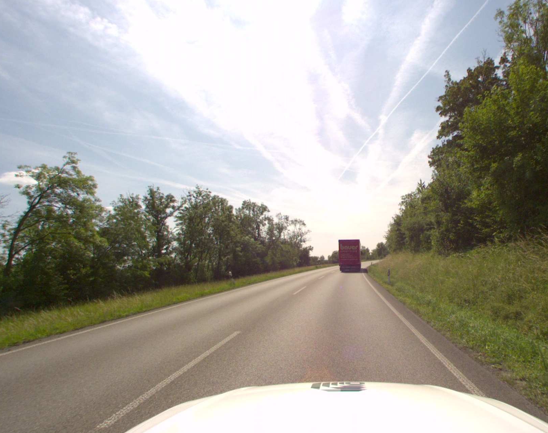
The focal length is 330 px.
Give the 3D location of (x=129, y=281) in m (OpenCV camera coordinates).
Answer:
(-14.91, 7.05, 37.94)

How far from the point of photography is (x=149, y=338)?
7.01 metres

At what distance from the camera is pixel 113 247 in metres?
34.5

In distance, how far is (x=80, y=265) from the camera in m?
31.8

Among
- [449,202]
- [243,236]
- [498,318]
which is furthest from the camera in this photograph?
[243,236]

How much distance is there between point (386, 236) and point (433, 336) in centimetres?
6531

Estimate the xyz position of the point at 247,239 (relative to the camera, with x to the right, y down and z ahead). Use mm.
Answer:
(-4969, 4900, 71185)

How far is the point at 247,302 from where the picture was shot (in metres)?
12.5

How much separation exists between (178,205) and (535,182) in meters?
46.0

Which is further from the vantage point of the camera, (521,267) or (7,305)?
(7,305)

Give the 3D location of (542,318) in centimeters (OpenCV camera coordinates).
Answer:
(530, 196, 548)

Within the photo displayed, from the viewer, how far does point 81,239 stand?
28.0 metres

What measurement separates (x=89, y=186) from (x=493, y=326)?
28593 millimetres

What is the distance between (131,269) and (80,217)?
9.44 metres

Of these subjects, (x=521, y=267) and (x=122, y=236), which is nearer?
(x=521, y=267)

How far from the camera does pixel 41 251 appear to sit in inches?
1070

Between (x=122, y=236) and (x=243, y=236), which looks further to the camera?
(x=243, y=236)

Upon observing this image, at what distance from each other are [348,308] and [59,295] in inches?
975

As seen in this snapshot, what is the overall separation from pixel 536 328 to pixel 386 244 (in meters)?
63.2

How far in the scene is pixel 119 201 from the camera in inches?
2059

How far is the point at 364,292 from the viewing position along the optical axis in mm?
14657

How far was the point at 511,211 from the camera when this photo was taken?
10.4 metres

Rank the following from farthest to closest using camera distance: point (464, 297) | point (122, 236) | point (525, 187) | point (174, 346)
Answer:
1. point (122, 236)
2. point (525, 187)
3. point (464, 297)
4. point (174, 346)
